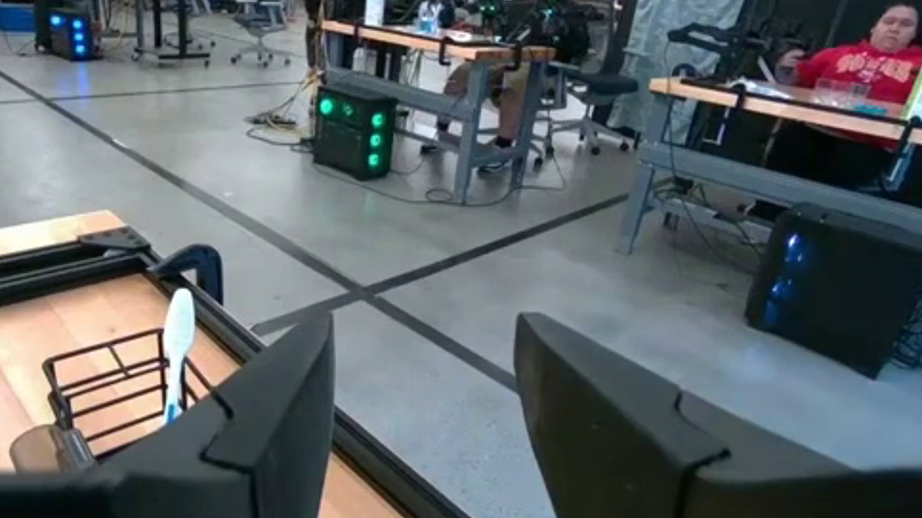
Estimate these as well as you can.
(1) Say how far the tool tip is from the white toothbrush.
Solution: 21.5 centimeters.
